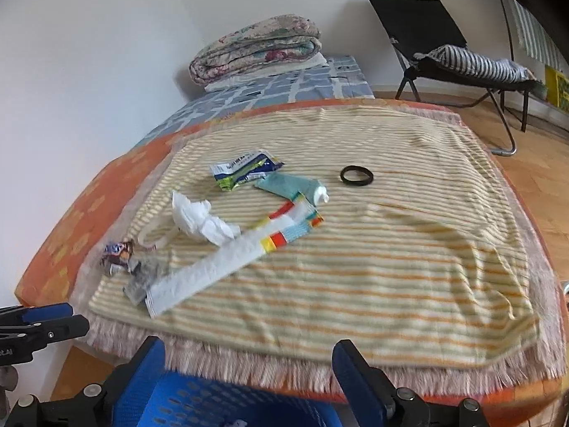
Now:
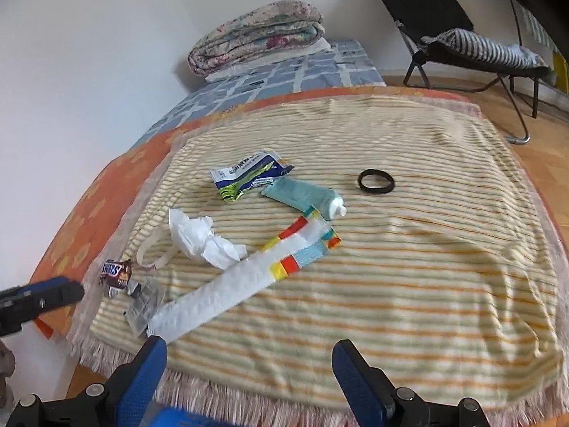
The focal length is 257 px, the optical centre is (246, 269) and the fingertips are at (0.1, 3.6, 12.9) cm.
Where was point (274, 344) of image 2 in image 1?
[263, 306]
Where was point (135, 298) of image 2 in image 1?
[135, 275]
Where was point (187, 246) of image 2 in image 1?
[188, 224]
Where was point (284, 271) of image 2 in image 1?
[273, 245]
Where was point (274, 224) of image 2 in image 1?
[265, 210]
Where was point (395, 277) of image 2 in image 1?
[372, 249]
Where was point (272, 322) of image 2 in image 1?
[262, 288]
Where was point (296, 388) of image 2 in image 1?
[283, 343]
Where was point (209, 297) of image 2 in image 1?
[205, 267]
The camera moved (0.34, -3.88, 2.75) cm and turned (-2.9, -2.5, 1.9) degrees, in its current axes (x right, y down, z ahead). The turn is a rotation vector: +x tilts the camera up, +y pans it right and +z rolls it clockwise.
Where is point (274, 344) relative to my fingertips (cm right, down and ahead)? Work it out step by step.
In image 1: (263, 306)
Lens distortion: small
Corrected for the turn = (263, 306) rotated by (2.9, 2.5, -1.9) degrees = (275, 292)
Shift in y = 292 − 344 = -52 px
Pixels from centre = 292 − 269 = 23 px
Depth = (focal length × move down − pixels from centre × move ahead) ÷ shift = (257 × (-3.88) − 23 × 2.75) ÷ (-52) = (-997.16 − 63.25) ÷ (-52) = -1060.41 ÷ (-52) = 20.4 cm
Right of the camera ≈ 2.3 cm
Down from the camera ≈ 6.2 cm
Offset = (right, down, depth) − fingertips = (2.3, 6.2, 20.4) − (0.1, 3.6, 12.9) = (2.2, 2.6, 7.5) cm
Would closing now pinch that exact spot? no
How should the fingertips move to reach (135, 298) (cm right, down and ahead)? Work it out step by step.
In image 1: (135, 275)
Lens distortion: small
Corrected for the turn = (135, 275) rotated by (2.9, 2.5, -1.9) degrees = (148, 265)
Shift in y = 265 − 298 = -33 px
Pixels from centre = 265 − 269 = -4 px
Depth = (focal length × move down − pixels from centre × move ahead) ÷ shift = (257 × (-3.88) − (-4) × 2.75) ÷ (-33) = (-997.16 − (-11)) ÷ (-33) = -986.16 ÷ (-33) = 29.9 cm
Right of the camera ≈ -13.9 cm
Down from the camera ≈ 3.6 cm
Offset = (right, down, depth) − fingertips = (-13.9, 3.6, 29.9) − (0.1, 3.6, 12.9) = (-14.0, 0.0, 17.0) cm
Would closing now pinch that exact spot? no
